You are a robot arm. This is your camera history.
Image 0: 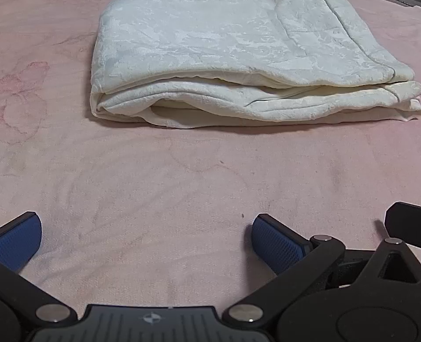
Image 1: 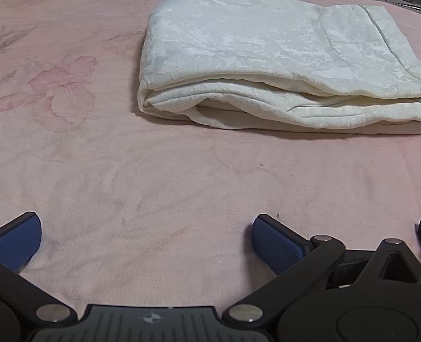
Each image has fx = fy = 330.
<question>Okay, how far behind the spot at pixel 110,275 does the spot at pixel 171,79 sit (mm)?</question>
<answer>63 mm</answer>
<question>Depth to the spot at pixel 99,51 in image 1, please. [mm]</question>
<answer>291 mm</answer>
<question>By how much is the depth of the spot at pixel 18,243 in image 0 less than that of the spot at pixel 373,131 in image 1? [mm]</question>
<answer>110 mm</answer>
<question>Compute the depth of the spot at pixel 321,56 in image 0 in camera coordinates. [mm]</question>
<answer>235 mm</answer>
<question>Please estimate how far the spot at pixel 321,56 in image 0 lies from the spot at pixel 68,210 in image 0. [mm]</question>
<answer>209 mm</answer>
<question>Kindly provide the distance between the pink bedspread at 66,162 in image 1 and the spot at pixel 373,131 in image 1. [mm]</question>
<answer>211 mm</answer>
